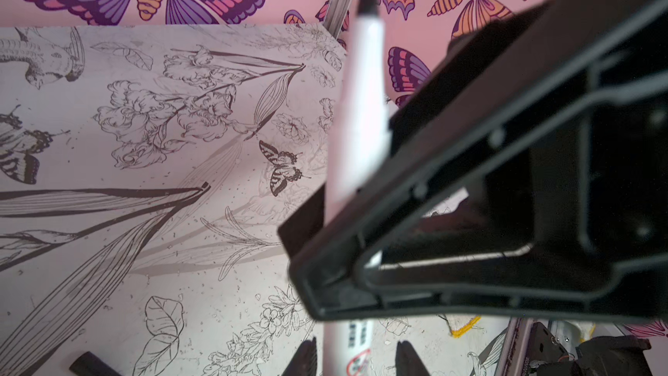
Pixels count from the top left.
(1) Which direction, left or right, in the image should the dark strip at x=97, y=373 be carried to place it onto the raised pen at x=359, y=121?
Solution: Right.
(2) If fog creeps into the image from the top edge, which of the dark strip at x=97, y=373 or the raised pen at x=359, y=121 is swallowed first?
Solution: The raised pen.
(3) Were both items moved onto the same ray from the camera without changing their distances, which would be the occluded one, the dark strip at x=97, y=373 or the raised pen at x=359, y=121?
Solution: The dark strip.
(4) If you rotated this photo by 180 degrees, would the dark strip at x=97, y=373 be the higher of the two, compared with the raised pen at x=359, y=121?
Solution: Yes.
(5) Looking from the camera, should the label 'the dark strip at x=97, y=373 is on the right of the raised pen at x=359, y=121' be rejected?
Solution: Yes.
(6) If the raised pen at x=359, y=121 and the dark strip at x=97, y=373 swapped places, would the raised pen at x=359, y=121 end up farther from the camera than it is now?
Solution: Yes.
